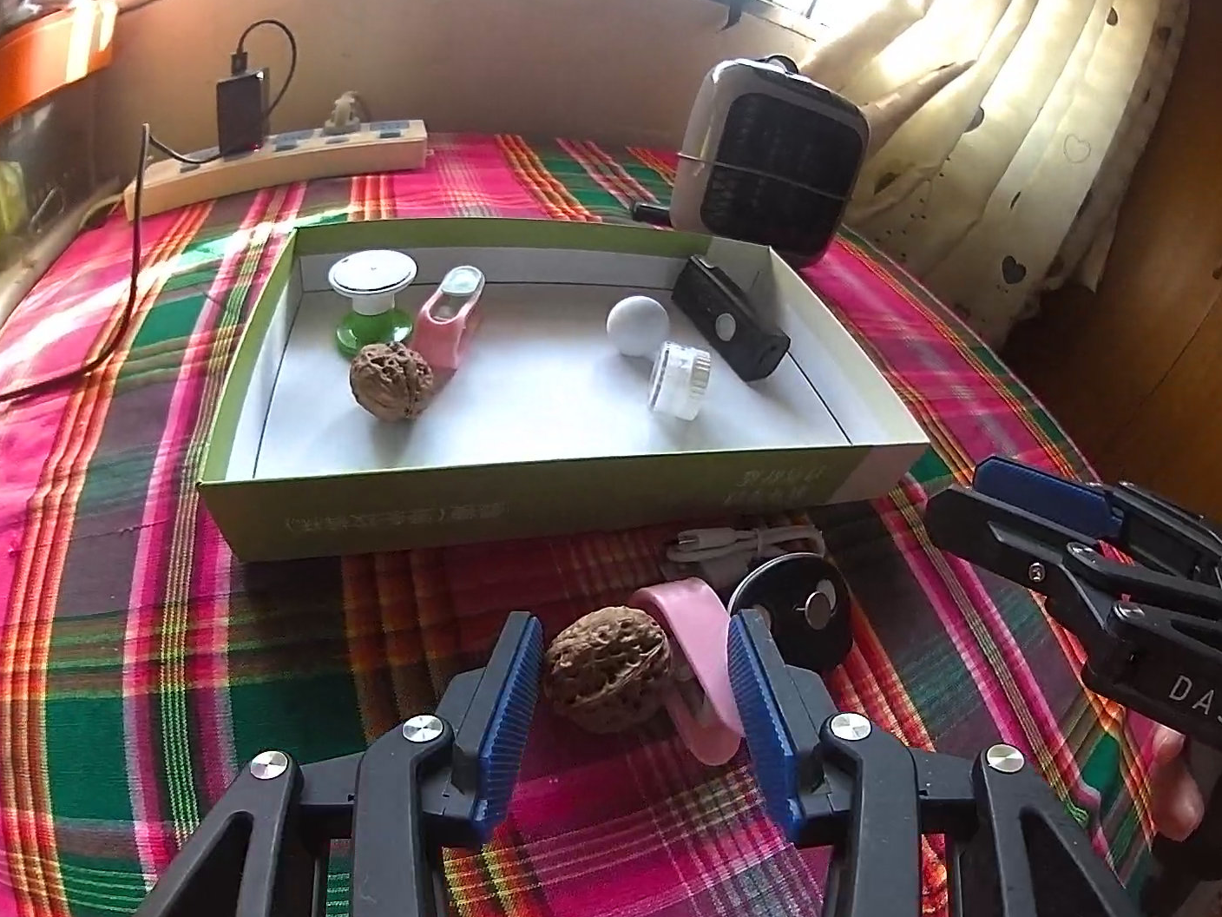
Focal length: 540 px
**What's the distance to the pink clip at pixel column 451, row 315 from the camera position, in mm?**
About 188 mm

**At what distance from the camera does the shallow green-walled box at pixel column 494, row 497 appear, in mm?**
About 134 mm

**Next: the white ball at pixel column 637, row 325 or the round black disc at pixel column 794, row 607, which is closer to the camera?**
The round black disc

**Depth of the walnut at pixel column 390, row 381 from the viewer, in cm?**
About 15.3 cm

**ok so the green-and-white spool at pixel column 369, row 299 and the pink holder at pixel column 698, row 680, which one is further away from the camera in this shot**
The green-and-white spool

